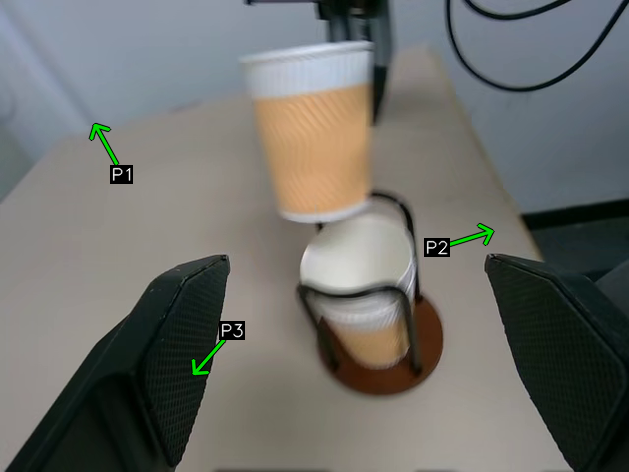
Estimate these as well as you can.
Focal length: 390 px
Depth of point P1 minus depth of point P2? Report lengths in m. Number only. 0.515
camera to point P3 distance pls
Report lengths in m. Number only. 0.077
